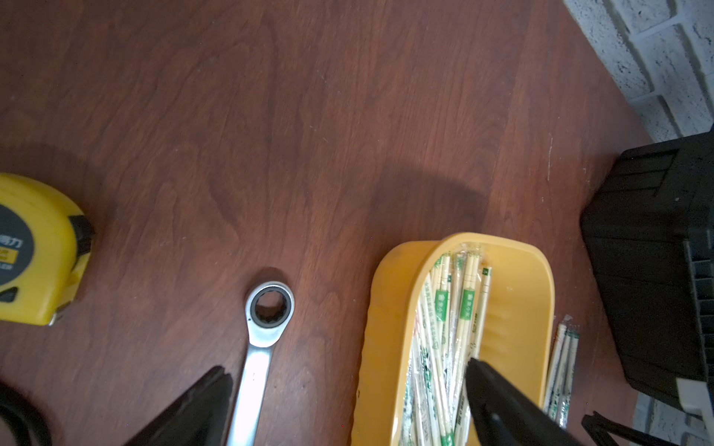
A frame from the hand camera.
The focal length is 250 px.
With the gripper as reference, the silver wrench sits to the left.
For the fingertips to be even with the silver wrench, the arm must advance 5.2 cm.
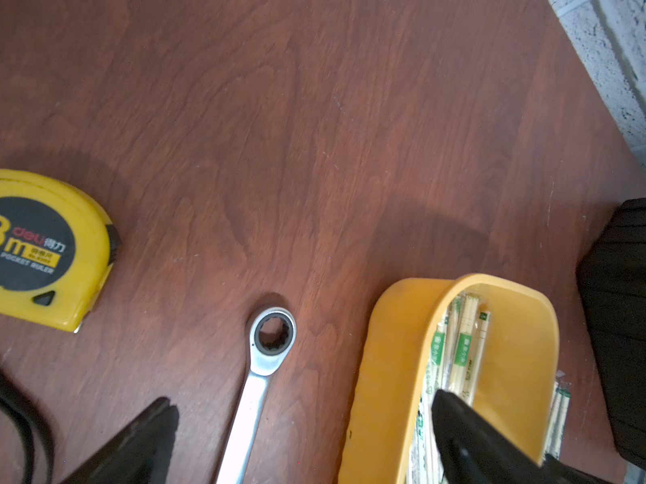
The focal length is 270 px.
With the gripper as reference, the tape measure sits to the left.
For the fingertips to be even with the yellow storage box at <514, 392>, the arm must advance 10.2 cm.
